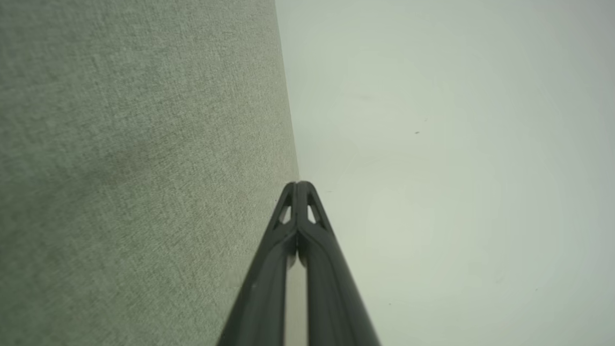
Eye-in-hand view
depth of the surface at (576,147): 0.39 m
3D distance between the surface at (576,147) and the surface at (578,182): 0.05 m
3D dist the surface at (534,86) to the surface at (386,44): 0.21 m
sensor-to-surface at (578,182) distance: 0.40 m
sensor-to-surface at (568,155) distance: 0.39 m
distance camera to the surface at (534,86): 0.36 m
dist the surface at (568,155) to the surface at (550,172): 0.03 m
